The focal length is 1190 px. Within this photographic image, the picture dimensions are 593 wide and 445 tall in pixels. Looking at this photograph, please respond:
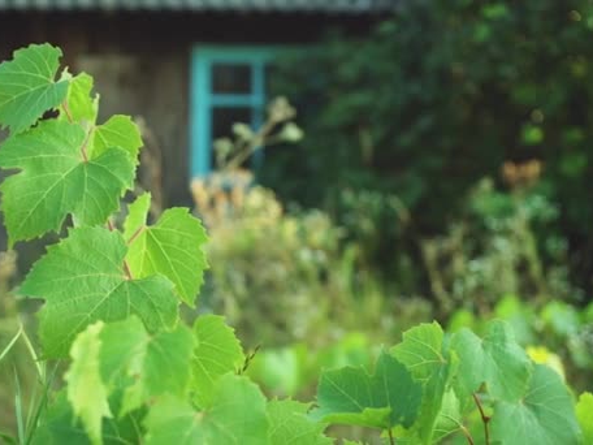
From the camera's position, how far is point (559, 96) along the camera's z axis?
667 centimetres

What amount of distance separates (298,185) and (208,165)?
1.30 metres

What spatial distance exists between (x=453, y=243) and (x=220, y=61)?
4.66 meters

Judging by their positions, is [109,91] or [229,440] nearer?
[229,440]

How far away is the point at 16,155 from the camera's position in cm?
103

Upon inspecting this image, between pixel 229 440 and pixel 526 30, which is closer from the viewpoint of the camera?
pixel 229 440

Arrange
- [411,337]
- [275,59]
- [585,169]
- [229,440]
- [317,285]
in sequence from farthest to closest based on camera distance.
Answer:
[275,59] > [585,169] > [317,285] > [411,337] > [229,440]

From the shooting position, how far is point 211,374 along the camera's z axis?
0.95 metres

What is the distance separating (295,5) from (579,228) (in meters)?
3.18

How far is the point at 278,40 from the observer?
32.6ft

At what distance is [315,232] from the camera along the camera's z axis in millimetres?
6327

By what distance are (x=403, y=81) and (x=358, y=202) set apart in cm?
144

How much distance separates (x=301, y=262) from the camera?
6.04 metres

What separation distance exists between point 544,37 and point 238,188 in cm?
189

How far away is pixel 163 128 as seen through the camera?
9.89m

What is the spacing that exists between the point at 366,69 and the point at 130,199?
346cm

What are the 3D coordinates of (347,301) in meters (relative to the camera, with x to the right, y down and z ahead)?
(0.24, 0.37, 5.54)

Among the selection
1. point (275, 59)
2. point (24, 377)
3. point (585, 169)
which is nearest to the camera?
point (24, 377)

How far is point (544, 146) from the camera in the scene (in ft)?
23.9

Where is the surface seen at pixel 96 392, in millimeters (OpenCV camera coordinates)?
(-140, 119, 832)

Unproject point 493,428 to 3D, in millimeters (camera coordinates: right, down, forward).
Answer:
(166, 174, 1007)

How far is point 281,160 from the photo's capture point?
9.11 metres
